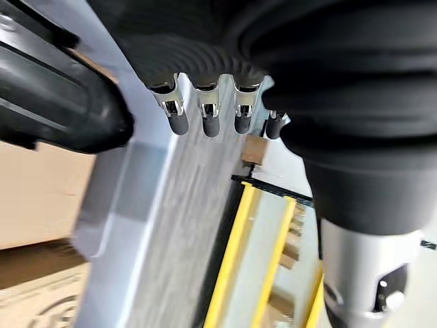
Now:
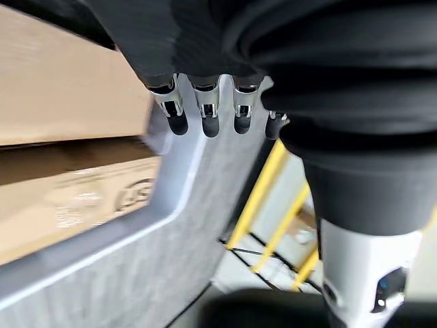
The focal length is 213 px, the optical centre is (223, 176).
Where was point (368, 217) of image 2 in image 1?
on the gripper
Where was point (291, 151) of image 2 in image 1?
on the gripper
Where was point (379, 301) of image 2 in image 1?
on the gripper
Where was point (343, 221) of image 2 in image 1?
on the gripper
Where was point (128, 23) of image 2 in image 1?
on the gripper
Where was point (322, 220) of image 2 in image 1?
on the gripper
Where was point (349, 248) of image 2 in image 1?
on the gripper
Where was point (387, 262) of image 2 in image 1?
on the gripper
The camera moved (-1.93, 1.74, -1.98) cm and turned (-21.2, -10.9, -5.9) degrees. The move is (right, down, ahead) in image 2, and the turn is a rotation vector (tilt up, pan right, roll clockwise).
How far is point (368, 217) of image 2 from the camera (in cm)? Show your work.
Same point in image 1: it moves with the camera, so can't triangulate
Depth by eye ≈ 7.0 cm
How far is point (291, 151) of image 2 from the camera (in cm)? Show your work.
Same point in image 1: it moves with the camera, so can't triangulate
Depth by eye ≈ 8.0 cm
